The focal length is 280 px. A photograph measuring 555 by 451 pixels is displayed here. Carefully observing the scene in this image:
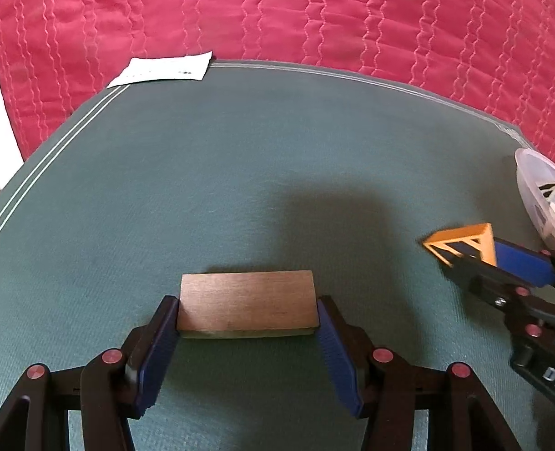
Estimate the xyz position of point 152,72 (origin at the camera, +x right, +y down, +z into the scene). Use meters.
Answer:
(-0.178, -0.226, 0.336)

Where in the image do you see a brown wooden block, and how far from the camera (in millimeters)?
(246, 302), 113 millimeters

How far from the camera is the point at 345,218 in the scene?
0.598ft

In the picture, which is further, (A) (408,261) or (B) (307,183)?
(B) (307,183)

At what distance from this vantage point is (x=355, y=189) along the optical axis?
203 mm

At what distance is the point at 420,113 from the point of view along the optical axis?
326 mm

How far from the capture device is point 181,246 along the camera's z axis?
0.510 ft

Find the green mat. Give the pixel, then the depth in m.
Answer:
(203, 189), 0.190 m

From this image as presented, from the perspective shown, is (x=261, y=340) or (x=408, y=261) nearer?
(x=261, y=340)

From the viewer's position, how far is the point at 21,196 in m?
0.168

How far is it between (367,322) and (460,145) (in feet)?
0.909

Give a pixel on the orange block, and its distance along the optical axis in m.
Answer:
(467, 239), 0.136 m

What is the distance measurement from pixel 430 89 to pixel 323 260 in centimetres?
45.9

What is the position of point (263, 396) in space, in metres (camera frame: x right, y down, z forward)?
(-0.005, 0.075, 0.106)

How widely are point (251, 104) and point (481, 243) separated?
252 mm

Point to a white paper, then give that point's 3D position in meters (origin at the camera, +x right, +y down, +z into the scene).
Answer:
(161, 71), at (-0.163, -0.226, 0.338)

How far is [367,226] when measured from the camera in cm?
17.9

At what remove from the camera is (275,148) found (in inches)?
8.99

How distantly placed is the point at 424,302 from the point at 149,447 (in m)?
0.160

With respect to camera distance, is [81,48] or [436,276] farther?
[81,48]

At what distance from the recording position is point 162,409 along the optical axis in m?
0.096
